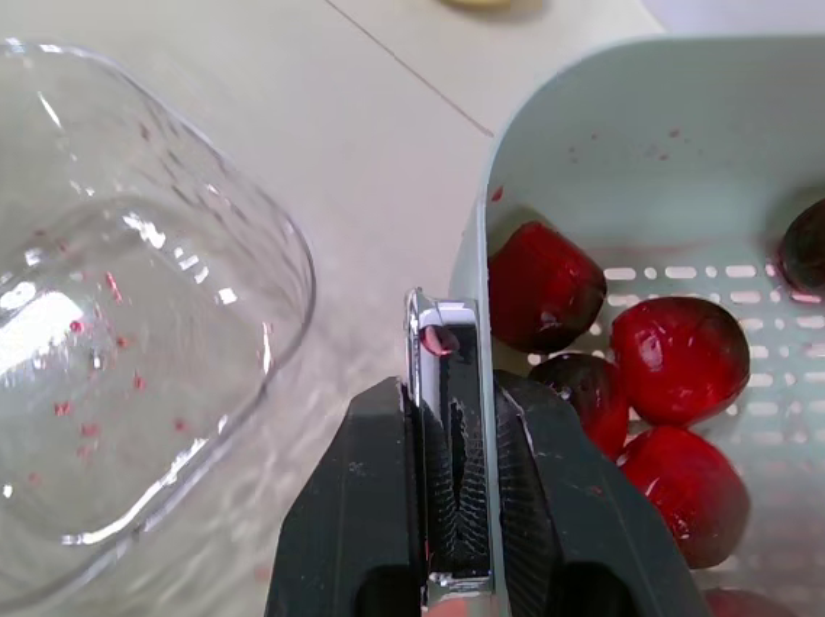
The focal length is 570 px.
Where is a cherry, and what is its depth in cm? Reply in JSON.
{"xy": [705, 527], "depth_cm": 12.1}
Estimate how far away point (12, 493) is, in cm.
20.8
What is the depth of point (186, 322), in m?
0.241
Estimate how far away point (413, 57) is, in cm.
32.3
